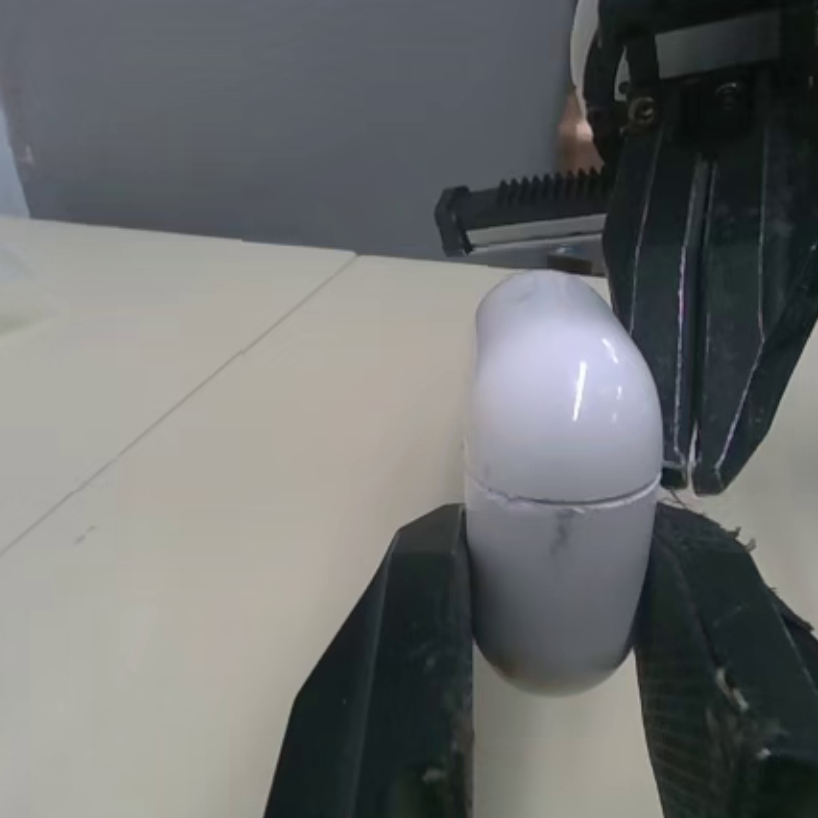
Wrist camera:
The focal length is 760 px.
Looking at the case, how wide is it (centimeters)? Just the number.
2.0
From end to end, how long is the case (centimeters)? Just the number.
4.7
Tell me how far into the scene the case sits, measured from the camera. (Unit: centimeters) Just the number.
7.2
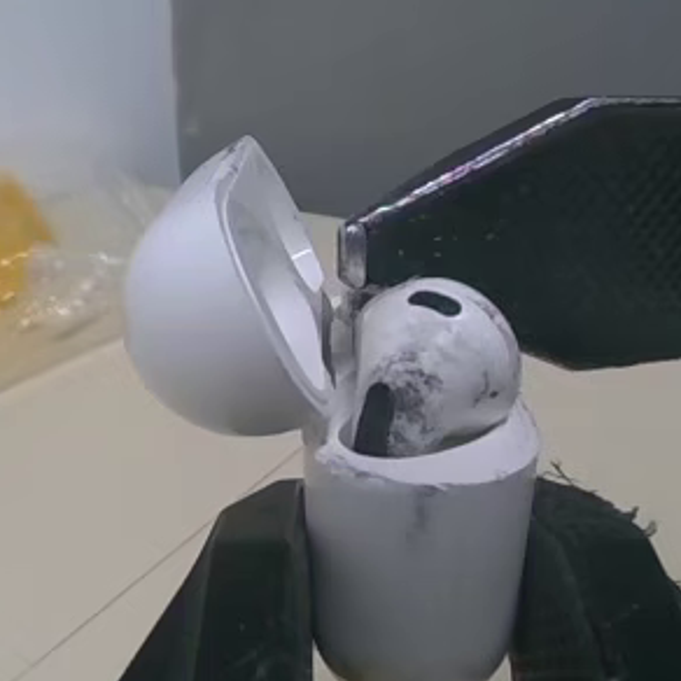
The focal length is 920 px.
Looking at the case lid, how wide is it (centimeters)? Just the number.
1.8
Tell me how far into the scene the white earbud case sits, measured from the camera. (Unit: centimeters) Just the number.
7.3
